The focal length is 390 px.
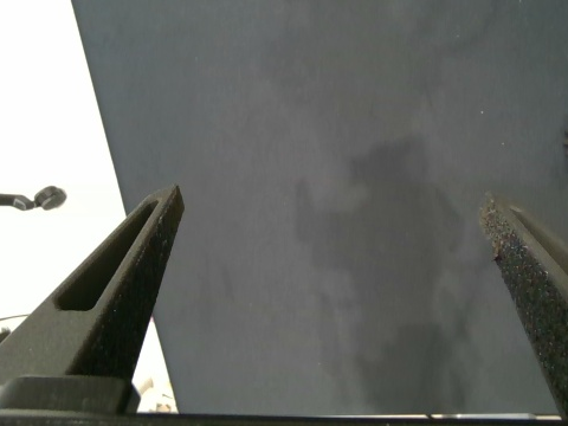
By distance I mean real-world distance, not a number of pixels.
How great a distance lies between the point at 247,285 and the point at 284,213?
0.258 ft

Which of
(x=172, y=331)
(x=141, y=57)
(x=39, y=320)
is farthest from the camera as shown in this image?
(x=172, y=331)

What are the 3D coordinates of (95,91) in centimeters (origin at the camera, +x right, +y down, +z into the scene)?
(-17.3, -11.2, 35.9)

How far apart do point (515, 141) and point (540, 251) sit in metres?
0.222

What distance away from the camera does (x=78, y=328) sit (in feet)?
0.242

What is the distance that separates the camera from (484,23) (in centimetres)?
26.8

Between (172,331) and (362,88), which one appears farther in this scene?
(172,331)

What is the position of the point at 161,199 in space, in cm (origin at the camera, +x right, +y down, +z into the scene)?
(-3.6, -0.4, 11.4)

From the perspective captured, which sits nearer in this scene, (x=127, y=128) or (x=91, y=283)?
(x=91, y=283)

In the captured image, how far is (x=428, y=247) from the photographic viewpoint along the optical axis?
309 millimetres

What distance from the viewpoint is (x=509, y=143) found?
10.95 inches

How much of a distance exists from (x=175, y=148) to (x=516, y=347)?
0.336 meters

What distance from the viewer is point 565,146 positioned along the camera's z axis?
0.268m

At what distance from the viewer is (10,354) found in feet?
0.229

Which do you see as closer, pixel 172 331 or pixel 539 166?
pixel 539 166

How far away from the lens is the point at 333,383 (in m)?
0.356

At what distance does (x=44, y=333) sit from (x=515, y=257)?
0.112 metres

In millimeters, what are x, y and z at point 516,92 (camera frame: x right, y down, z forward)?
(169, -88, 271)

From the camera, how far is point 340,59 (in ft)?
0.981

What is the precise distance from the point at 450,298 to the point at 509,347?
62mm

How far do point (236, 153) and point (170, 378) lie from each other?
0.246 m

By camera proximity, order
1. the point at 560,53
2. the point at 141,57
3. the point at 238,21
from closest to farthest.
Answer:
1. the point at 560,53
2. the point at 238,21
3. the point at 141,57

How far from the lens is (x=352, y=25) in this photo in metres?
0.292
